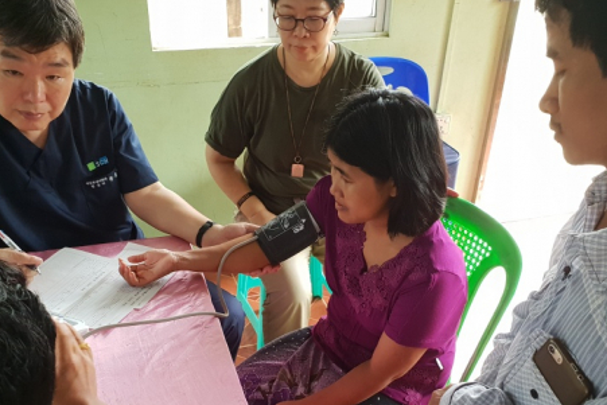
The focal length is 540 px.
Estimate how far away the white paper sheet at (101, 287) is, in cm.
120.8
